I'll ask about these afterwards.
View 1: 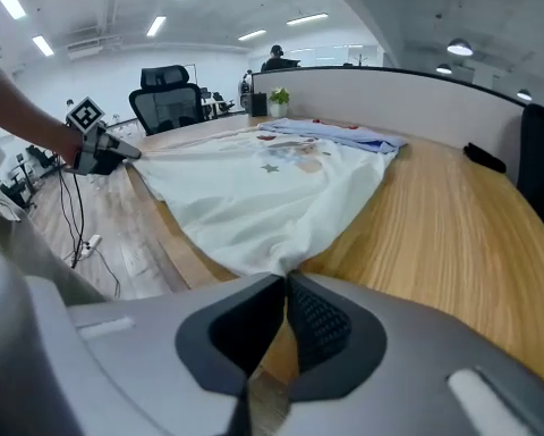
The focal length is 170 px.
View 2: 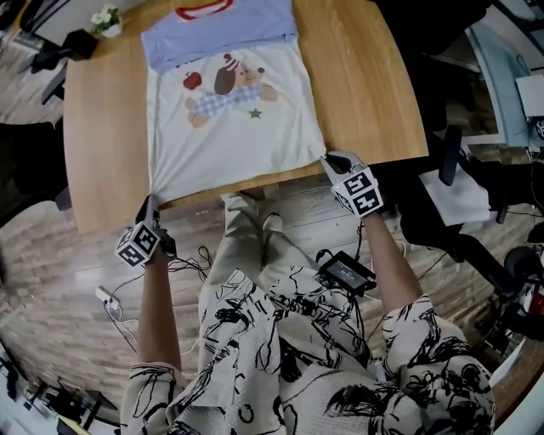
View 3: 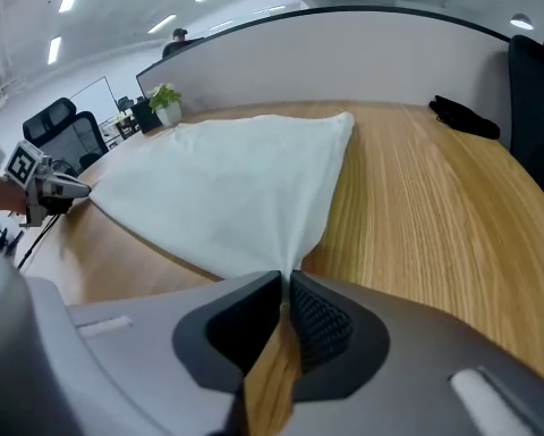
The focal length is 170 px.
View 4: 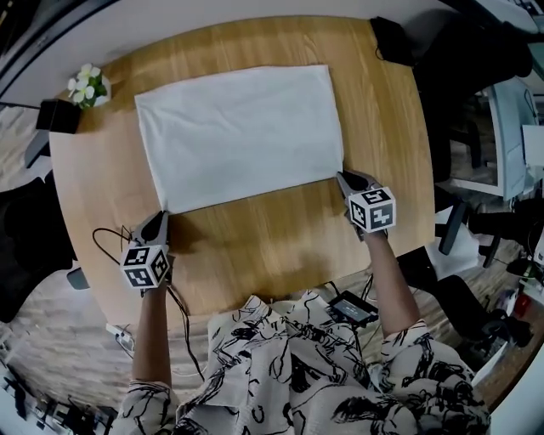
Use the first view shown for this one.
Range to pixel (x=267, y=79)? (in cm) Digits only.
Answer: 78.6
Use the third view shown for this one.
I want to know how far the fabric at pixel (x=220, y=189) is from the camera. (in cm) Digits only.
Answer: 17.7
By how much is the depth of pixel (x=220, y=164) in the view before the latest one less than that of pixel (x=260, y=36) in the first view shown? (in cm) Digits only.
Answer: 357.9
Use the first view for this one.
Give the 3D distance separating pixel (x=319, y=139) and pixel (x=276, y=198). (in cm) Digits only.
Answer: 28.7
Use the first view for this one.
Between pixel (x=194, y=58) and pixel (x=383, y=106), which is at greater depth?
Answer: pixel (x=194, y=58)
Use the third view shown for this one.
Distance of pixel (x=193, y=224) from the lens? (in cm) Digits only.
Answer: 16.1
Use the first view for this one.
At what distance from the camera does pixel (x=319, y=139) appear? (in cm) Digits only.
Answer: 39.1
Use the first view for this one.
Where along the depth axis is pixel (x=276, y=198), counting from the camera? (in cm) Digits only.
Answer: 19.4
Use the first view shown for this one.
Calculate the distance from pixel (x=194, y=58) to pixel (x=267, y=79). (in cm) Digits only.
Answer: 555.1
